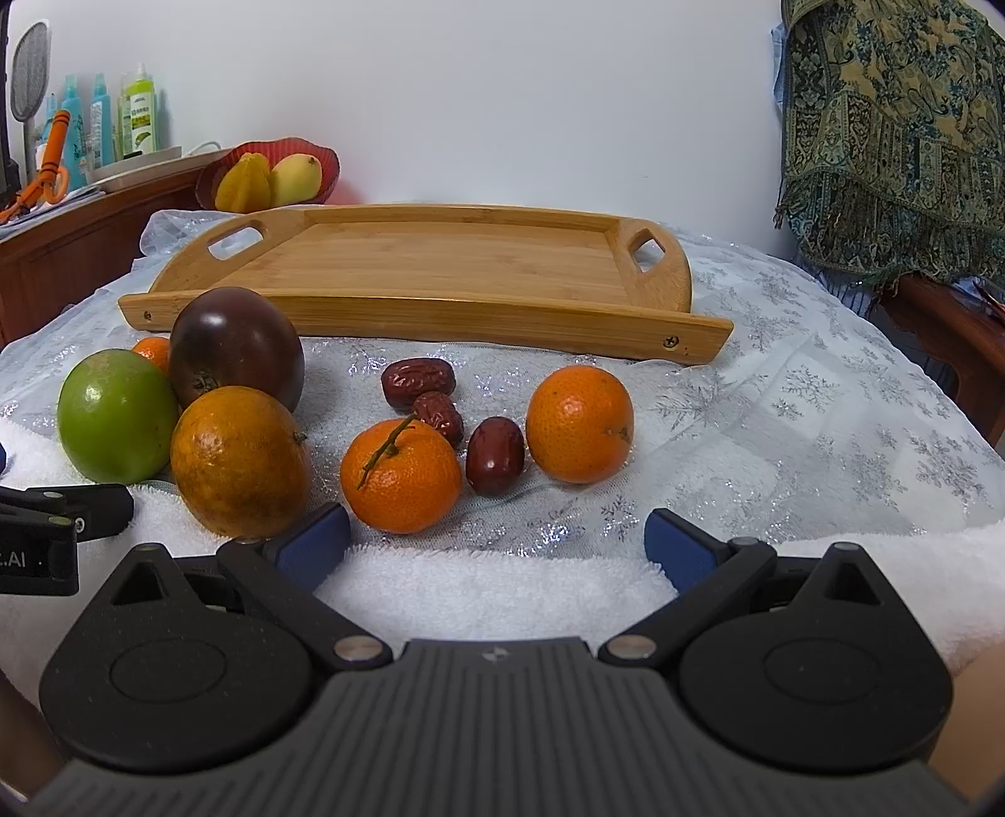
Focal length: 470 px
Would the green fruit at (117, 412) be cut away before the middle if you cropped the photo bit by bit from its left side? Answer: yes
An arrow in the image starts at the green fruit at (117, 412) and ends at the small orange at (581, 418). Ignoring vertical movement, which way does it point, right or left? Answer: right
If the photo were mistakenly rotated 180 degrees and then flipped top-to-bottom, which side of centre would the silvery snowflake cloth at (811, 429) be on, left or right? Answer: left
